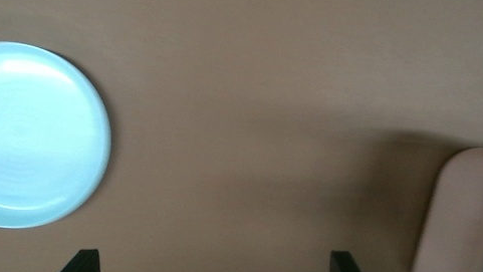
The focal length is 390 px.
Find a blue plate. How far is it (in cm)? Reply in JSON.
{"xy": [13, 133], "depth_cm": 39.3}
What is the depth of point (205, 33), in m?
0.41
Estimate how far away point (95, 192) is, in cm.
41.3
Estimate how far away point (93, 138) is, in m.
0.40
